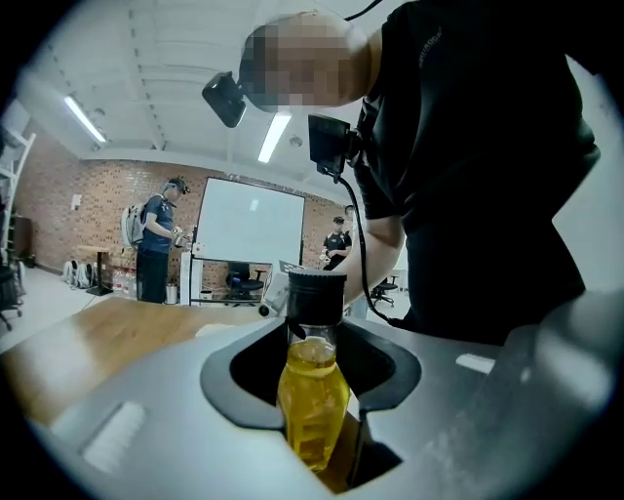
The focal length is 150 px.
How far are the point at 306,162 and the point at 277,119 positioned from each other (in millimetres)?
1671

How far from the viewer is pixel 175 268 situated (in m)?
2.03

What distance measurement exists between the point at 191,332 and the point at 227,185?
5.302 ft

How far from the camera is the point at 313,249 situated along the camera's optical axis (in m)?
3.65

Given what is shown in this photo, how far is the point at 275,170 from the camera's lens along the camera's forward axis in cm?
320.0

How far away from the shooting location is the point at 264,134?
7.042 feet

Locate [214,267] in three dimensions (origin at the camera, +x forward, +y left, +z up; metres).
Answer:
(2.461, 1.811, -0.359)

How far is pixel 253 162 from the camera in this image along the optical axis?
2.90 metres

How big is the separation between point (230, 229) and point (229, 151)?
1970mm

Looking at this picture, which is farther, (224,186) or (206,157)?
(206,157)

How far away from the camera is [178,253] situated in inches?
82.05

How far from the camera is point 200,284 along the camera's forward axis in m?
2.08

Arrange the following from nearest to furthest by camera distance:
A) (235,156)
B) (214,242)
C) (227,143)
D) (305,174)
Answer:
(214,242)
(227,143)
(235,156)
(305,174)

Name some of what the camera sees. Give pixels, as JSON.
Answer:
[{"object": "bottle", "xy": [314, 395]}]

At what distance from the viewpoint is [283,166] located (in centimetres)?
318.9

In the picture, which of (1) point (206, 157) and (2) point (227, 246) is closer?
(2) point (227, 246)

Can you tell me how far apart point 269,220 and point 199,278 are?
160.0 centimetres

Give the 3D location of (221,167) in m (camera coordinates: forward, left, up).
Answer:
(2.540, 1.850, 1.652)
